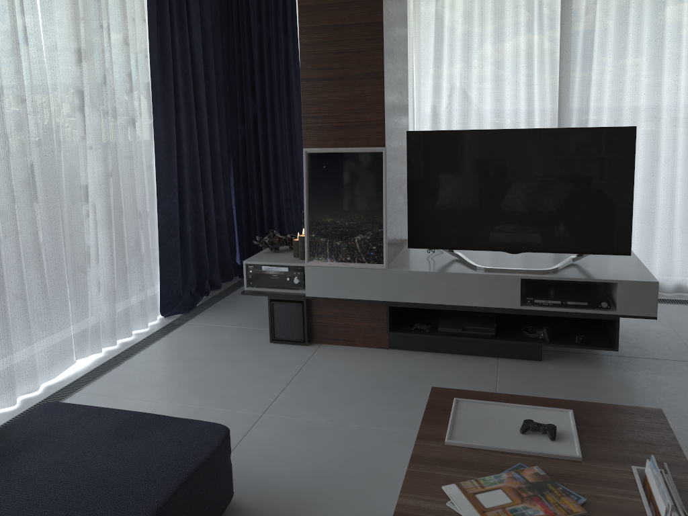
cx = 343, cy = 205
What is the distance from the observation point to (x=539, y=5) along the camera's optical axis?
4396 mm

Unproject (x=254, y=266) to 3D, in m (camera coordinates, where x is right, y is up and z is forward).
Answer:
(-0.56, -0.39, 3.73)

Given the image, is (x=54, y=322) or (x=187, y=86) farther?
(x=187, y=86)

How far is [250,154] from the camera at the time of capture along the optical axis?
515 cm

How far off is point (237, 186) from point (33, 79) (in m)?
2.31

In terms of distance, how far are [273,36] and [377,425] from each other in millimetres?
3350

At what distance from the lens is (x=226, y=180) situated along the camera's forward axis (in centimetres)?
509

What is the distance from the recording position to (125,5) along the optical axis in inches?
146

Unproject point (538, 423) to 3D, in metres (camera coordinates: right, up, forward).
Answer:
(0.63, -0.71, 1.94)

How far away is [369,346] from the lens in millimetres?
3579

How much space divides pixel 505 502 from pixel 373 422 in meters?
1.19

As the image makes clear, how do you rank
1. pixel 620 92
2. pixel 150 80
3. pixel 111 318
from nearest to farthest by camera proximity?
pixel 111 318 < pixel 150 80 < pixel 620 92

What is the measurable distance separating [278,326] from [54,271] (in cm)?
131

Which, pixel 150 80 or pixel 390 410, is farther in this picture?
pixel 150 80

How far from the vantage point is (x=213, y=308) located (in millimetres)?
4431

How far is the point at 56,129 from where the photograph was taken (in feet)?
10.5

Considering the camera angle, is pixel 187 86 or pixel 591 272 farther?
pixel 187 86

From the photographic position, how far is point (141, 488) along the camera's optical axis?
1.75 m

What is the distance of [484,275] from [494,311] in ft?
0.69

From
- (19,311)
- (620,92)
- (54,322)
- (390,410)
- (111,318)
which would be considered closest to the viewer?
(390,410)

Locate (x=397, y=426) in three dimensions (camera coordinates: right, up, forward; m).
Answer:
(0.24, -0.99, 2.66)

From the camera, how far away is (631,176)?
10.4 feet

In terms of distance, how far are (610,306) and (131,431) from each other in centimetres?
240
